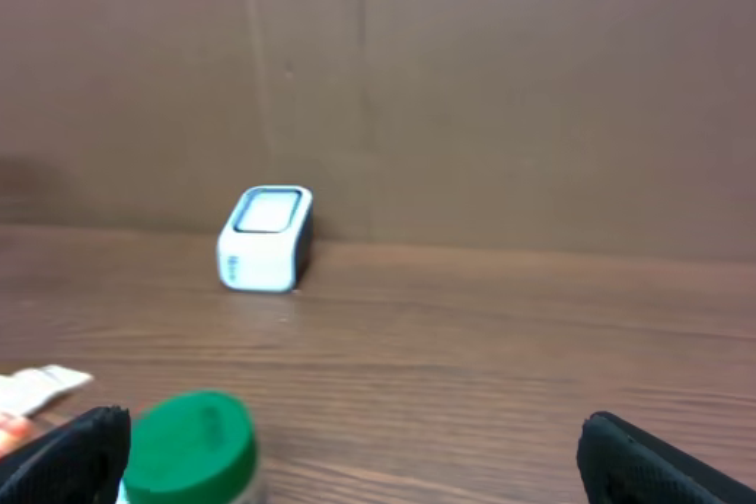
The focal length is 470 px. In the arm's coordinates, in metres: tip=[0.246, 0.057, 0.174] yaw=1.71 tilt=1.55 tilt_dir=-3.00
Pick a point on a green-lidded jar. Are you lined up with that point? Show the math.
Green-lidded jar: pixel (193, 482)
Spot straight below the gripper: below the picture
Error right in the picture ≈ -0.080 m
Error up in the picture ≈ 0.077 m
Picture right, in the arm's axes = (cos(yaw), sin(yaw)) = (cos(1.71), sin(1.71)) = (-0.139, 0.990)
Picture up, in the arm's axes = (-sin(yaw), cos(yaw)) = (-0.990, -0.139)
Move = error right · picture right + error up · picture up = -0.080 · (-0.139, 0.990) + 0.077 · (-0.990, -0.139) = (-0.065, -0.090) m
Target = tip + move = (0.246, 0.057) + (-0.065, -0.090) = (0.181, -0.033) m
Distance to move = √((-0.065)² + (-0.090)²) = 0.111 m
Lined up (within 0.02 m)? 0.111 ≥ 0.02, so no
